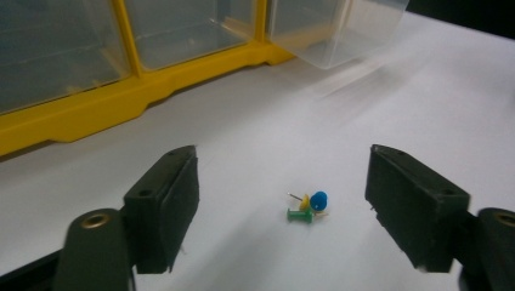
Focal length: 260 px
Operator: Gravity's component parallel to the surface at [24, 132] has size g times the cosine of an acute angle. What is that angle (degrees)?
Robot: approximately 6°
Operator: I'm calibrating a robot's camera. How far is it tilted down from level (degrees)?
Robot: approximately 44°
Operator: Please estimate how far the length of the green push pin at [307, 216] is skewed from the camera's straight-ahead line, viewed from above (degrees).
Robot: approximately 84°
